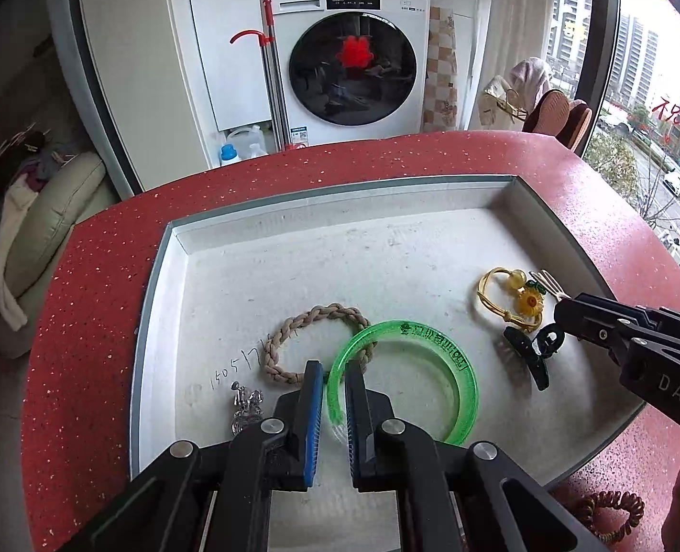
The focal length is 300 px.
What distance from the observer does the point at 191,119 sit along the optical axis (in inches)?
27.36

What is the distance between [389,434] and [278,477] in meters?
0.03

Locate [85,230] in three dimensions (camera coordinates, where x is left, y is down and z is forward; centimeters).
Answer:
(31.2, -6.2, 26.0)

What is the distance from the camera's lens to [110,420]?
130 mm

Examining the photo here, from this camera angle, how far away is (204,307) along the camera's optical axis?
180 mm

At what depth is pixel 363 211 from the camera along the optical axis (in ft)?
0.72

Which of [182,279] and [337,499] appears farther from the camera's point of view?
[182,279]

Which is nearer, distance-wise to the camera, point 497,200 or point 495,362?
point 495,362

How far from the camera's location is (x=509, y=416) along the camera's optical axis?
0.420ft

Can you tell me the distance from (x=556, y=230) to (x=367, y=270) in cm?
15.6

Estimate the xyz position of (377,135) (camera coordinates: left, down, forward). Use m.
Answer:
(-0.162, -0.613, 1.176)

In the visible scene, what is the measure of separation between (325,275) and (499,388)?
5.08 inches

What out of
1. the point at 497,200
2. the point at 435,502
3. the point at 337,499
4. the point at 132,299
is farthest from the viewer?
the point at 497,200

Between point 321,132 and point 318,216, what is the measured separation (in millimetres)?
1052

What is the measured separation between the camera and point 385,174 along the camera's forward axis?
10.89 inches

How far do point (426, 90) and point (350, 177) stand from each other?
3.800 feet

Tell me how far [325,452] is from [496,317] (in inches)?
5.10

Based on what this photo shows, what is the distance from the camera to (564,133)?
2.108ft

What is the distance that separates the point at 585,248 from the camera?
0.21 metres

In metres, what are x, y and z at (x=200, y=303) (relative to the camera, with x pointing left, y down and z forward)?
(0.094, 0.017, 0.182)

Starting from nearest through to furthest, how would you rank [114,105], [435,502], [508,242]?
[435,502] → [508,242] → [114,105]

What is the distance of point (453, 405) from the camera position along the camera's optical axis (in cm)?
13.5

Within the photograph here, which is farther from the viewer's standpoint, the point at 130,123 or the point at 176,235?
the point at 130,123
